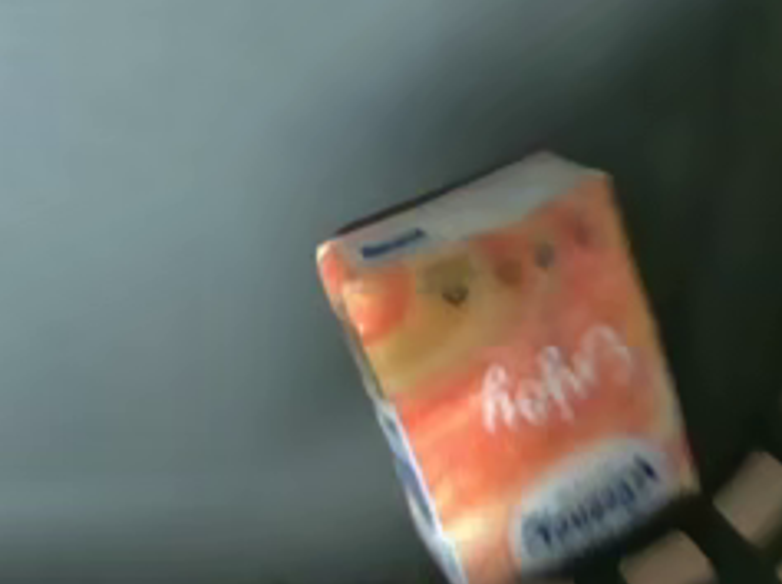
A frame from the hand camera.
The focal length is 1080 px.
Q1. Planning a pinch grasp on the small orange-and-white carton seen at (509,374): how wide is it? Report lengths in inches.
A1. 2.0 inches

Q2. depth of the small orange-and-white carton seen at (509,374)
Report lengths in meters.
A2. 0.185 meters

